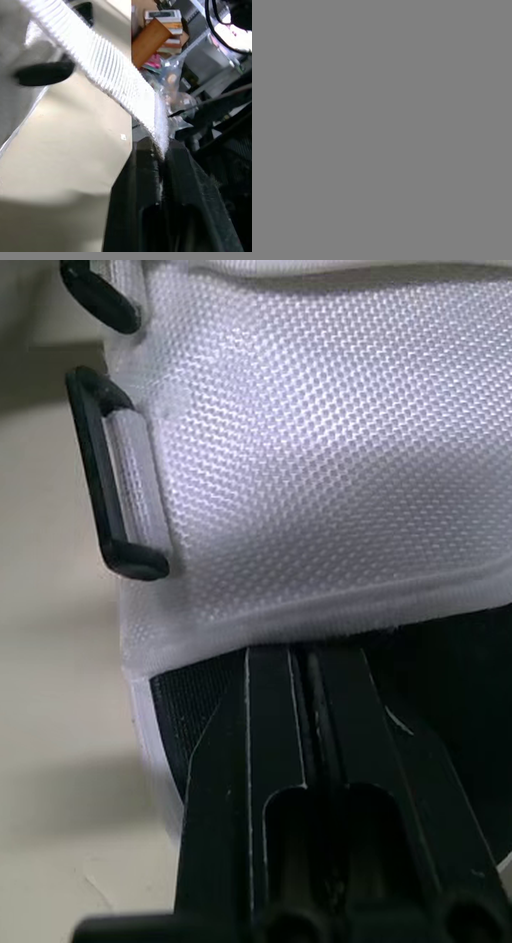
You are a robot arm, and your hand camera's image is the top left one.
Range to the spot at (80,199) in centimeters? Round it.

11 centimetres

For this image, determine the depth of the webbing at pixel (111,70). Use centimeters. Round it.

7 centimetres

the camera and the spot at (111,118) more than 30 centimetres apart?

no

